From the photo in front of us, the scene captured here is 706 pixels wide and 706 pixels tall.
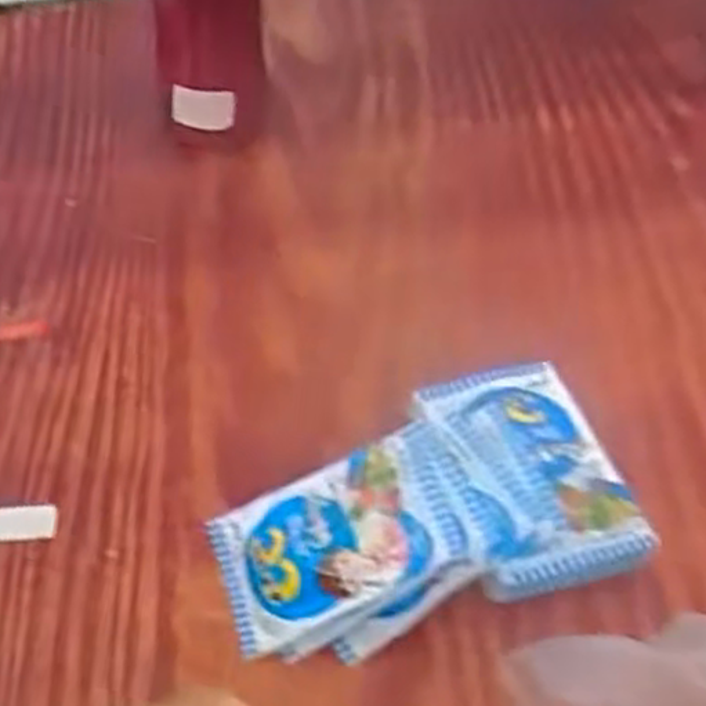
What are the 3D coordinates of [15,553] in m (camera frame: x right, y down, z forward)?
(-0.156, 0.093, 0.461)

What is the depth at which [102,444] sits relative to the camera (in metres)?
0.501

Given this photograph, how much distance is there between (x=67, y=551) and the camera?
0.461 metres

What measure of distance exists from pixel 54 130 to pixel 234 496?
0.315m

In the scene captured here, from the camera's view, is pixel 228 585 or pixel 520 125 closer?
pixel 228 585

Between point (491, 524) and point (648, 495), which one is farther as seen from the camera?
point (648, 495)

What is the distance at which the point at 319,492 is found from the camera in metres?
0.459

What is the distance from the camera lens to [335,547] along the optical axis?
443mm

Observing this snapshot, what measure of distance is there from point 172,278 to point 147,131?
0.441ft

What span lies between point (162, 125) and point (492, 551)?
0.353m

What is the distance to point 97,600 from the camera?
44.8cm

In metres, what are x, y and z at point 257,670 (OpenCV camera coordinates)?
(-0.041, 0.133, 0.432)

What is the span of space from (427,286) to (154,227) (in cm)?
16.1

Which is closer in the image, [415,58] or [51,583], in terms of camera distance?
[51,583]

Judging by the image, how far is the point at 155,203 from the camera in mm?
606

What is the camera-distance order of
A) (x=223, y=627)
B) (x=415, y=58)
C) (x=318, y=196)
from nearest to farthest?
(x=223, y=627), (x=318, y=196), (x=415, y=58)

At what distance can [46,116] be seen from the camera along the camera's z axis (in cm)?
67.4

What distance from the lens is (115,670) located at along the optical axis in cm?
43.3

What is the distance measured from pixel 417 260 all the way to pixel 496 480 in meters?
0.170

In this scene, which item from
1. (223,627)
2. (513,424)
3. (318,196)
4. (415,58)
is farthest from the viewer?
(415,58)

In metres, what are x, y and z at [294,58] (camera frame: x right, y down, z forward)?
(-0.041, -0.204, 0.716)

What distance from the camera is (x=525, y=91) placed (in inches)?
26.64

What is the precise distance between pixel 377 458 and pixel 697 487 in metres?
0.165
